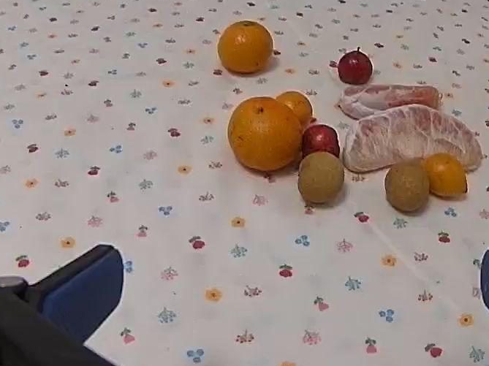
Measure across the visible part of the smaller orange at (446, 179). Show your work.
Physical size: about 2.7 cm
Endpoints: (439, 152), (451, 197)
Size in pixels = sqrt((451 - 439)^2 + (197 - 152)^2) = 47 px
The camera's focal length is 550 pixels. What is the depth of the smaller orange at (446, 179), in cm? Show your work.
Depth = focal length * physical size / size in pixels = 550 * 2.7 / 47 = 31.6 cm
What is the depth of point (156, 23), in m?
0.438
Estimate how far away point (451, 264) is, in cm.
27.1
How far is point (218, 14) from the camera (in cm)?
46.4
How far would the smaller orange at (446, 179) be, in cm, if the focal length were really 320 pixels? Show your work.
Depth = focal length * physical size / size in pixels = 320 * 2.7 / 47 = 18.4 cm
